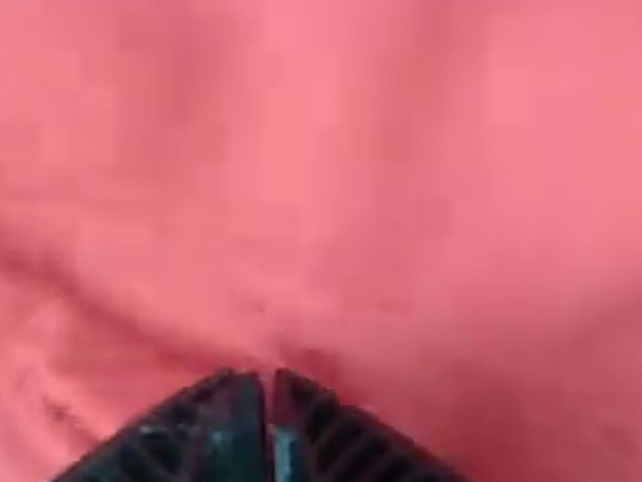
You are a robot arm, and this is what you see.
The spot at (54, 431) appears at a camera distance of 13.7 cm.
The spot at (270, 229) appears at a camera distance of 13.0 cm.
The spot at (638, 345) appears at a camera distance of 13.4 cm.
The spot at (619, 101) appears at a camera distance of 12.3 cm.
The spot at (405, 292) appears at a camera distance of 13.3 cm.
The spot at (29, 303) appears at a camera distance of 13.2 cm.
